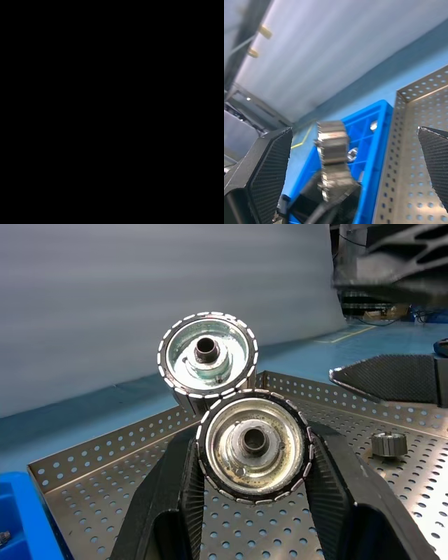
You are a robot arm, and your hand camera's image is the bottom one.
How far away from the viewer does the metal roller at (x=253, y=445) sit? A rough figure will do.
8 cm.
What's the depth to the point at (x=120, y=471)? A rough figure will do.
32 cm.
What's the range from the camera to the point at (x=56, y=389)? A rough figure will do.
53 cm.
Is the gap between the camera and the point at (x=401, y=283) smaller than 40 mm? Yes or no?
No.
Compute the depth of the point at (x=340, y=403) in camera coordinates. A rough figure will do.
43 cm.
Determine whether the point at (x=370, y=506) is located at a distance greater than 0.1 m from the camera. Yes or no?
No.
